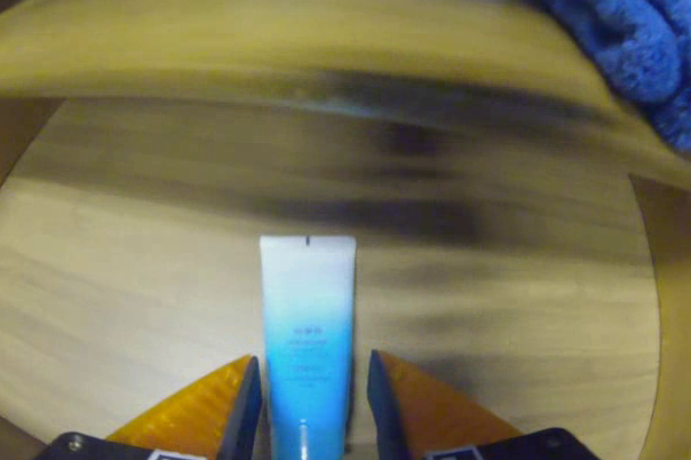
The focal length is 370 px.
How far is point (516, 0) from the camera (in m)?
0.140
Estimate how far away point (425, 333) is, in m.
0.159
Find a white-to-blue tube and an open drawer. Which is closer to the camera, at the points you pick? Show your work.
White-to-blue tube: at (308, 346), depth: about 13.0 cm
Open drawer: at (90, 286), depth: about 16.4 cm
Comparison: 13.0 < 16.4
Closer to the camera: white-to-blue tube
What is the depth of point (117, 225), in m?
0.183
